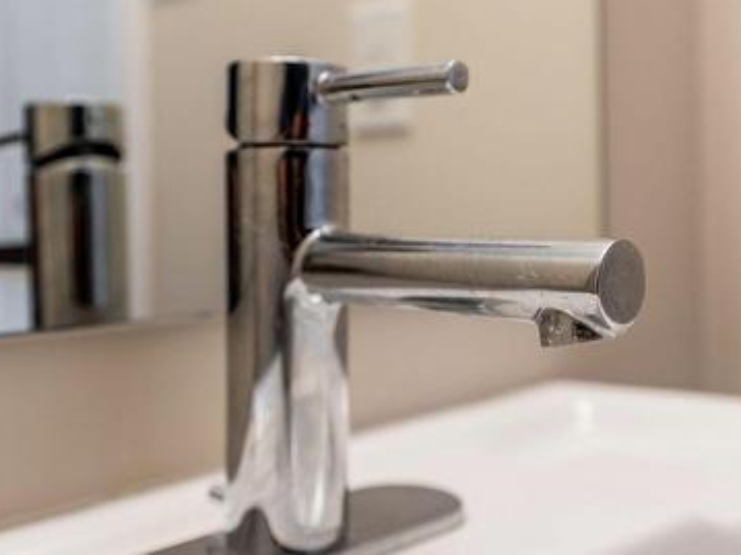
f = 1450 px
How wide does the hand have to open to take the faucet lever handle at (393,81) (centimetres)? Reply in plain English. In reality, the faucet lever handle at (393,81) is 0.9 centimetres wide.
